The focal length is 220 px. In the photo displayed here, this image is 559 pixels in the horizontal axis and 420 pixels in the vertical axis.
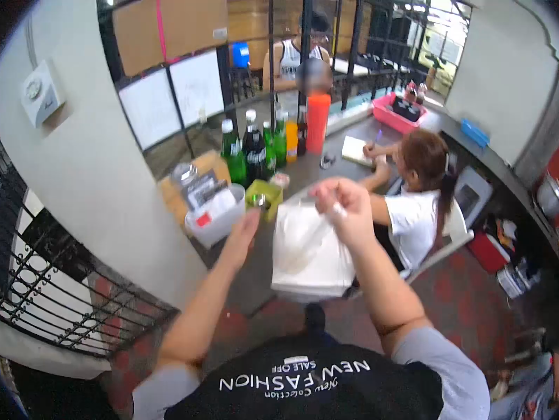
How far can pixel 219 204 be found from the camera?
59.3cm

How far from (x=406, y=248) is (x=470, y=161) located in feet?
3.987

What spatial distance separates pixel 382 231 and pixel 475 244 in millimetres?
1392

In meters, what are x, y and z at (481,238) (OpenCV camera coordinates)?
(1.746, 0.236, 1.219)

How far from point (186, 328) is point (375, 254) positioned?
1.084 feet

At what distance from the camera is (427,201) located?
621 mm

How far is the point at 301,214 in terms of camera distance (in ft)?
1.227

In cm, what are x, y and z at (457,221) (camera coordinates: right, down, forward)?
(87.3, 4.8, 78.3)

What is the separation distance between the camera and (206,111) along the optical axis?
0.612 meters

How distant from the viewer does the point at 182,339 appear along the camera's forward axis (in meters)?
0.294

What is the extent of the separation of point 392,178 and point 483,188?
1.220m

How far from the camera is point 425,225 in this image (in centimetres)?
63.7

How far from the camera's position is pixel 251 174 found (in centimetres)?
70.8

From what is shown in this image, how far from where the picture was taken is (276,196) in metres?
0.715

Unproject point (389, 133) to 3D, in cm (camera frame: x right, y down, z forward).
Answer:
(69.7, -49.8, 118.3)

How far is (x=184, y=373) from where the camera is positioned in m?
0.227
